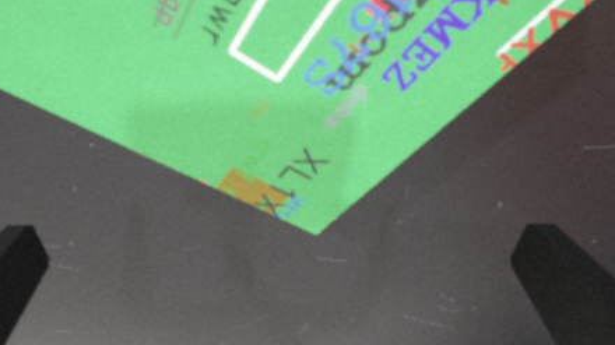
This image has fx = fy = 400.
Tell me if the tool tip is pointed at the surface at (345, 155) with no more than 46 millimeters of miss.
Yes
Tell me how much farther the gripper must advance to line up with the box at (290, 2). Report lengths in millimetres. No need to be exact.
About 7 millimeters
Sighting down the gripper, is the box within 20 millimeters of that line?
No
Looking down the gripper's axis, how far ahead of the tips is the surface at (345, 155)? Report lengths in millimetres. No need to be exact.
About 11 millimeters
